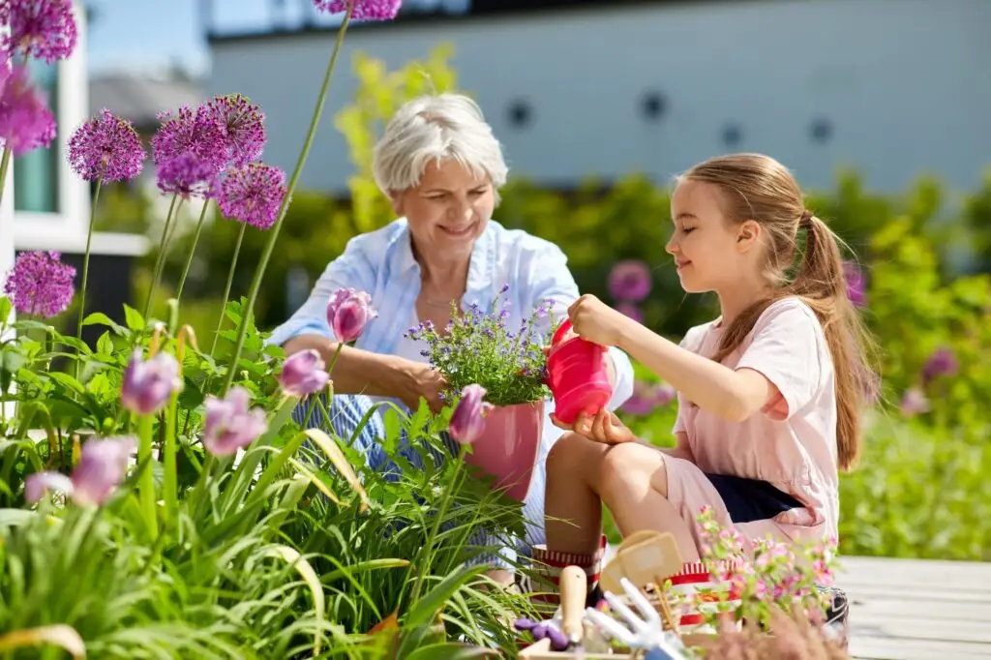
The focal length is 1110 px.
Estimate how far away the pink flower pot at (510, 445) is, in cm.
214.6
